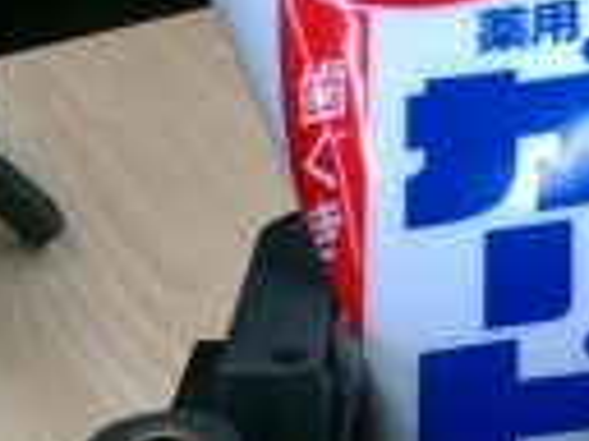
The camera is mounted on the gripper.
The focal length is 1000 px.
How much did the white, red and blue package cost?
The photo doesn't show its price, so I can't tell.
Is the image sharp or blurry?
Somewhat blurry and low-resolution.
0.94 metres — is the spot at (25, 264) closer than that to the camera? Yes or no?
yes
Estimate the camera's range to the spot at (402, 282). (Unit: m) Reply in plain English.
By my estimate, the spot at (402, 282) is 0.080 metres from the camera.
From this vantage point, how far off is the tube located at (508, 213), in m? Reply in plain English.
Looking through the camera, the tube located at (508, 213) is about 0.078 metres away.
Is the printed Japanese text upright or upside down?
The printed text is upright, with a slight tilt.
